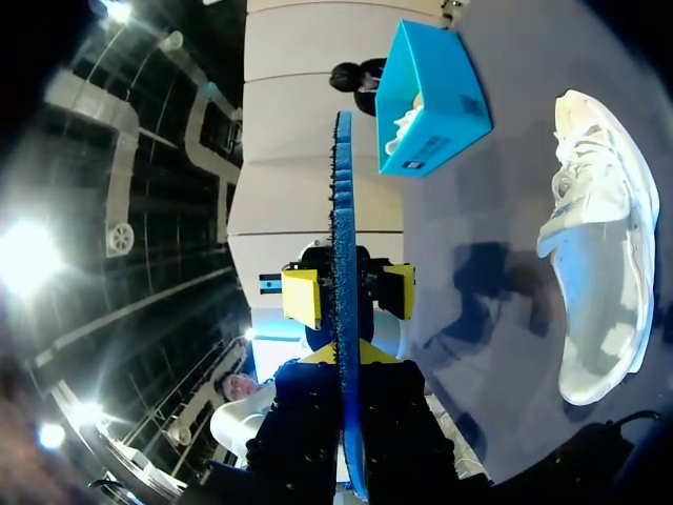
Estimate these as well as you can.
What is the depth value of pixel (174, 316) (m)? Reply in plain English.
Answer: Its depth is about 3.26 m.
Find the real distance, not the image one, between pixel (364, 210) and pixel (270, 325). Use m. Reply in plain English.
Answer: I'd say 1.36 m.
what is distance of pixel (398, 198) to the camera
Use m. Reply in plain English.
Answer: 1.67 m from the camera.
What's the distance to pixel (364, 210) from the camera position (m)? Reply in plain English.
Answer: I'd say 1.64 m.
Let me check the distance from pixel (398, 198) to pixel (239, 92). Use m. Reply in plain English.
Answer: approx 5.18 m
Q: distance between pixel (184, 300) and pixel (220, 125) (m)? Reply in plain English.
Answer: Around 4.13 m.
